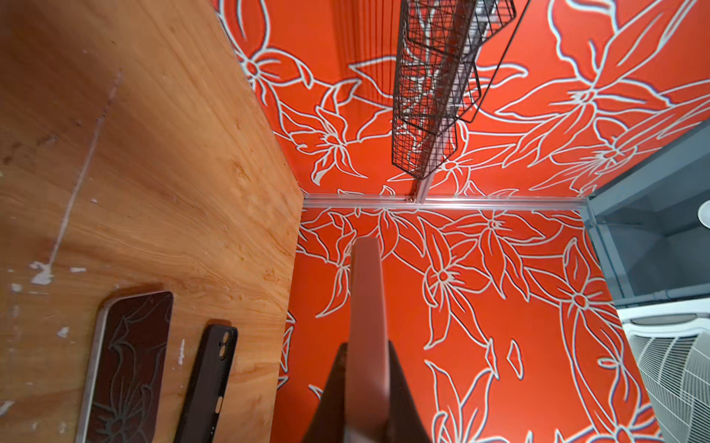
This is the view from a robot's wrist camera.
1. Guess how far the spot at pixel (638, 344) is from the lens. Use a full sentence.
From where the picture was taken, the spot at pixel (638, 344) is about 65.1 inches away.
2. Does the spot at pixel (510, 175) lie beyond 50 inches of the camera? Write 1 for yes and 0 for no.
0
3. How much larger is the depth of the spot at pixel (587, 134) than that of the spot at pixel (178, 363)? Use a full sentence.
The additional distance from the camera to the spot at pixel (587, 134), beyond the spot at pixel (178, 363), is 11.0 inches.
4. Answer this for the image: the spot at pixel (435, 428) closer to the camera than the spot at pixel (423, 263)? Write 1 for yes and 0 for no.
1
